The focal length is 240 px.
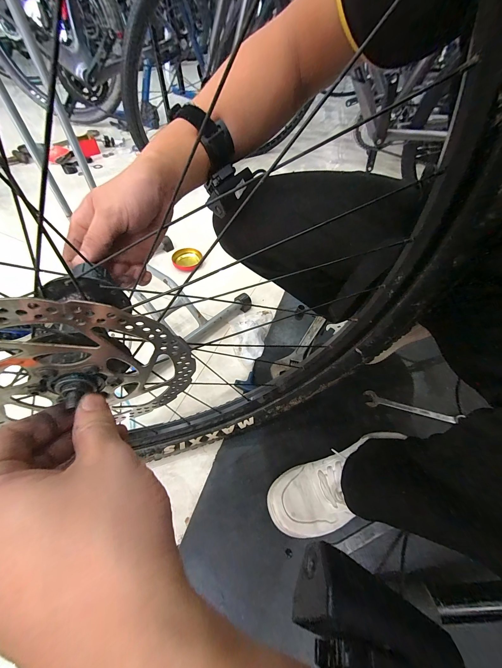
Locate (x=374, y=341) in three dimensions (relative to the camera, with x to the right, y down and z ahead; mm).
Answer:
(166, 10, 324)

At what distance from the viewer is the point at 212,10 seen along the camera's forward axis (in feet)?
2.389

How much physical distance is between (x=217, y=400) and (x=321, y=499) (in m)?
0.275

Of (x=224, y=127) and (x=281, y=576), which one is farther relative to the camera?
(x=281, y=576)

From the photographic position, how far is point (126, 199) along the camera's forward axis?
225 mm

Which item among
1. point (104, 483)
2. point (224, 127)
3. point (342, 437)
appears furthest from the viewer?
point (342, 437)

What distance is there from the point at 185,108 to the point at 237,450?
53.3 centimetres

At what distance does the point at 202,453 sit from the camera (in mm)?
485

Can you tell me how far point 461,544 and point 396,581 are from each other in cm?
16.4

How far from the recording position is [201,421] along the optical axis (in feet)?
1.444

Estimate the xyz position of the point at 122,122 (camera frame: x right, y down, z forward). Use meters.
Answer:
(-0.853, -1.409, 1.605)

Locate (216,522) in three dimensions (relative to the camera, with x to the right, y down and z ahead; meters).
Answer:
(-0.060, 0.333, 0.427)

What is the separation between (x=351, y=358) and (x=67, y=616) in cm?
34.8

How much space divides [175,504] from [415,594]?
0.387 metres

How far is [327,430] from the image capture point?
1.662 feet

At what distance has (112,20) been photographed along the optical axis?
4.231 feet

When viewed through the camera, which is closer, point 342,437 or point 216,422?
point 216,422

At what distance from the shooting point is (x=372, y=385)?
1.901 feet

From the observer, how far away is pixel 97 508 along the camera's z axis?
9.3cm

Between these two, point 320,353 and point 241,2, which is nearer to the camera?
point 320,353

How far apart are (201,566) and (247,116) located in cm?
64.2

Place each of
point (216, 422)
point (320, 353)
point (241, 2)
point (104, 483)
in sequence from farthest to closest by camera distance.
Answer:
point (241, 2)
point (216, 422)
point (320, 353)
point (104, 483)

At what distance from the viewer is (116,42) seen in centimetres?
96.0
